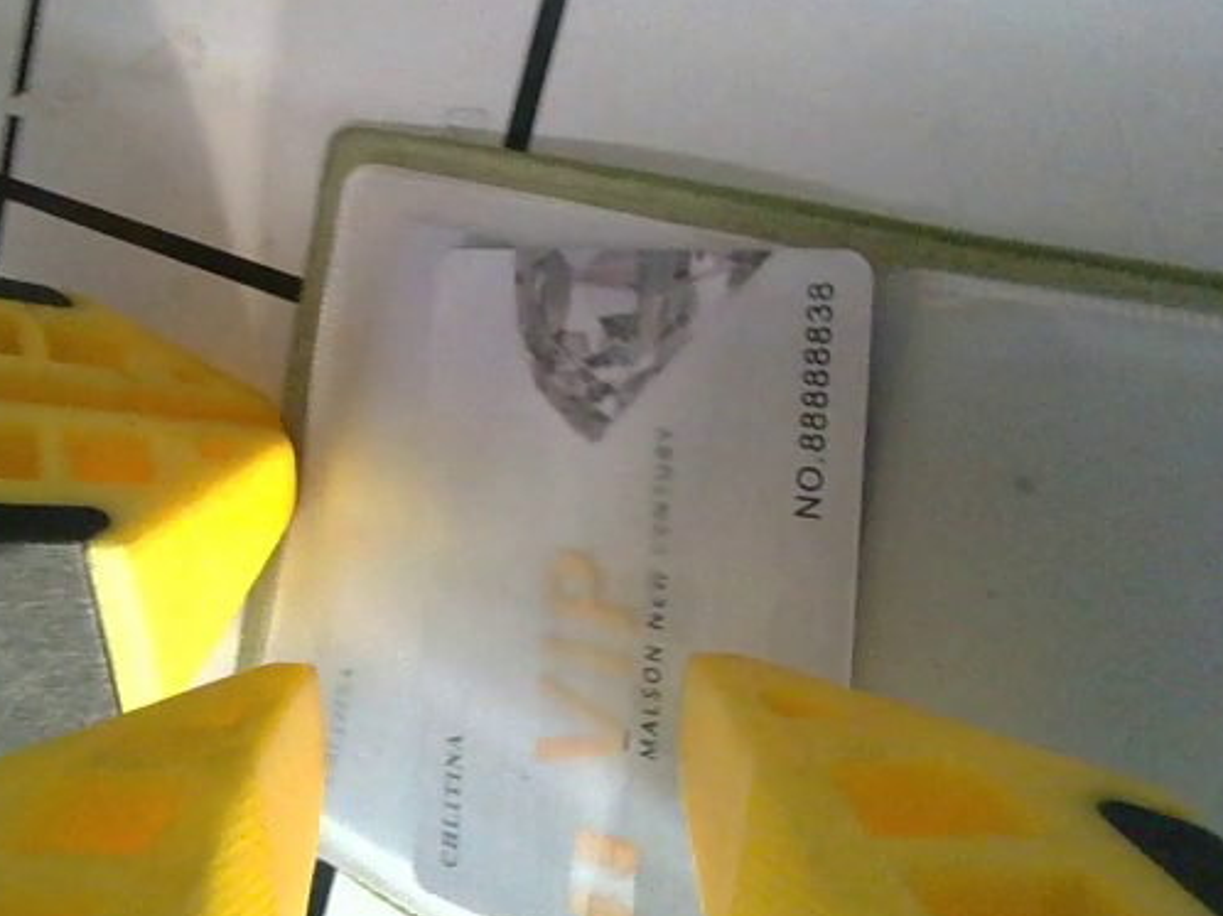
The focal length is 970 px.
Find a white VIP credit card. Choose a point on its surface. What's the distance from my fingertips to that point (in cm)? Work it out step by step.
Where the fingertips would meet: pixel (497, 712), depth ≈ 9.3 cm
White VIP credit card: pixel (637, 543), depth ≈ 11.4 cm
Ahead = object depth - fingertip depth = 11.4 - 9.3 = 2.1 cm
Right of the fingertips ≈ 1.7 cm
Down from the fingertips ≈ -1.2 cm
Distance = sqrt(ahead^2 + right^2 + down^2) = sqrt(2.1^2 + 1.7^2 + (-1.2)^2) = 3.0 cm
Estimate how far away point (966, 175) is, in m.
0.106
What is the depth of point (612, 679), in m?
0.116
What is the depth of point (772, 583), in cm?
10.7
